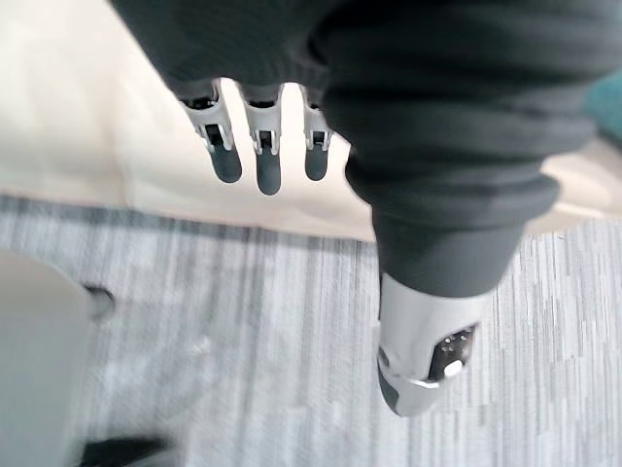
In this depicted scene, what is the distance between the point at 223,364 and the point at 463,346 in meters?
0.601

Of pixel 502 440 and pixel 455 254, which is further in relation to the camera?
pixel 502 440

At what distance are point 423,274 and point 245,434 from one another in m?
0.673

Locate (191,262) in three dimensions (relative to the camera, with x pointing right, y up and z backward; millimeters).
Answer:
(-249, -42, -581)

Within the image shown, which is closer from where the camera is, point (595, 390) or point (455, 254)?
point (455, 254)

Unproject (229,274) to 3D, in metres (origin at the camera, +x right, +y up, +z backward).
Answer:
(-0.185, -0.070, -0.614)

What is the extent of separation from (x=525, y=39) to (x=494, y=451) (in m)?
1.227

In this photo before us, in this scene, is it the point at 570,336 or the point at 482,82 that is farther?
the point at 570,336

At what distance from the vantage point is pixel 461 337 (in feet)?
0.257

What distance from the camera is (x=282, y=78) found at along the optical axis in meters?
0.073

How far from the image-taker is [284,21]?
5.7cm

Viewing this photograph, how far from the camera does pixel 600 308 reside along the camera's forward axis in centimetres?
139.4

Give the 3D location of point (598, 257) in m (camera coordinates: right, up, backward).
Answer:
(1.379, -0.082, -1.443)

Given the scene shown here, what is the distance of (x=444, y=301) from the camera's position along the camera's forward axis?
2.77 inches

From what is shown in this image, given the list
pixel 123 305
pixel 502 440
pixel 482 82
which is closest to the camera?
pixel 482 82

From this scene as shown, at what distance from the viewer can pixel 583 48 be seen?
1.62 inches

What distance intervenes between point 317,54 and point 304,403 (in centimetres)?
71.5

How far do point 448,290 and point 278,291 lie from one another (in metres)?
0.610

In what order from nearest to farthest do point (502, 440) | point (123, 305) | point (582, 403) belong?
1. point (123, 305)
2. point (502, 440)
3. point (582, 403)

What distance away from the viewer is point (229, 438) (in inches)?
22.95

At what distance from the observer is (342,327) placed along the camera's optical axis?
0.720 metres

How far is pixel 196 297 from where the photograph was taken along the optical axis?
57.9 centimetres

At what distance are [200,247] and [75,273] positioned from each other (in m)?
0.199
